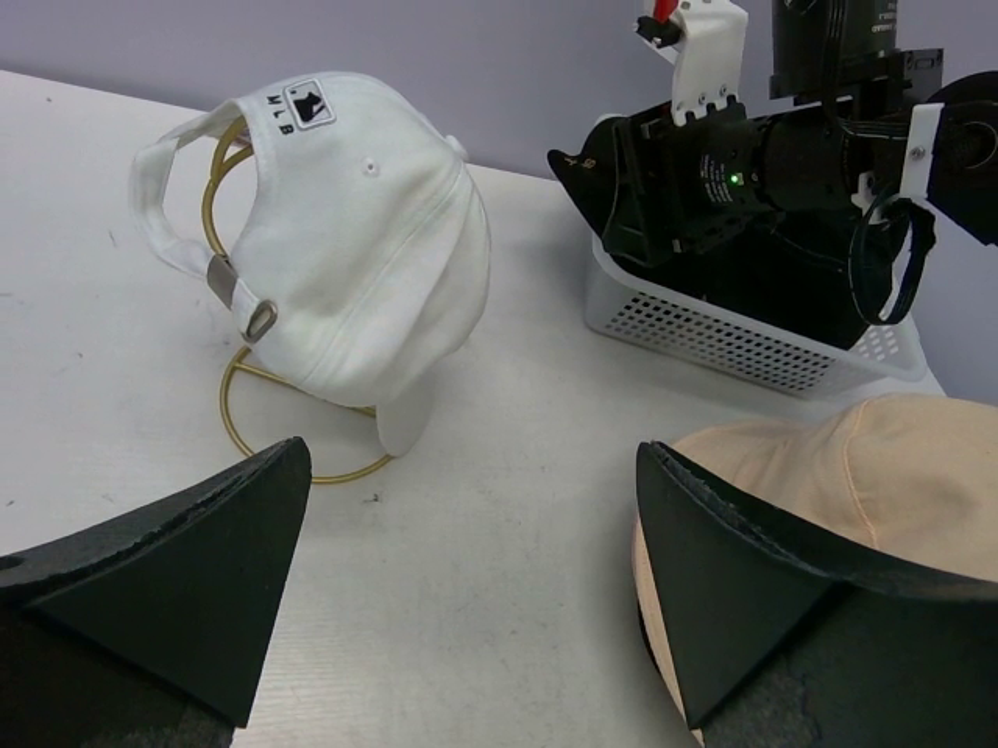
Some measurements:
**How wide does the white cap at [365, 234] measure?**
17.2 centimeters

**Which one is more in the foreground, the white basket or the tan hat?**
the tan hat

